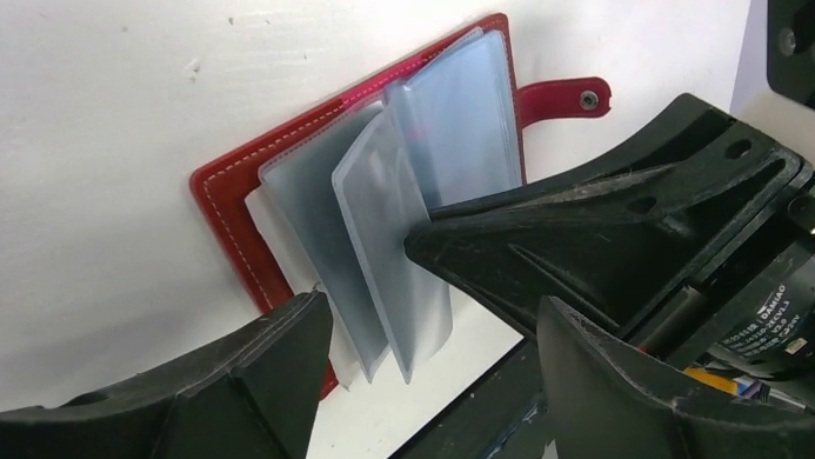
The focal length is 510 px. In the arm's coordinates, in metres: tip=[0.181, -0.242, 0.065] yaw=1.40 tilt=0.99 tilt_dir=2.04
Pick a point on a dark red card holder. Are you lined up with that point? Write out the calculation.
Dark red card holder: pixel (578, 97)
Spot straight below the gripper: (321, 259)
Offset right in the picture: about 0.144 m
Offset up in the picture: about 0.048 m
Picture right, in the arm's axes = (cos(yaw), sin(yaw)) = (cos(1.40), sin(1.40)) = (0.170, 0.985)
Picture up, in the arm's axes = (-sin(yaw), cos(yaw)) = (-0.985, 0.170)
Move = offset right * picture right + offset up * picture up = 0.144 * (0.170, 0.985) + 0.048 * (-0.985, 0.170) = (-0.023, 0.150) m
Target = tip + move = (0.181, -0.242) + (-0.023, 0.150) = (0.158, -0.092) m
Distance to move = sqrt((-0.023)^2 + 0.150^2) = 0.152 m
Lined up (within 0.02 m)? 0.152 >= 0.02, so no
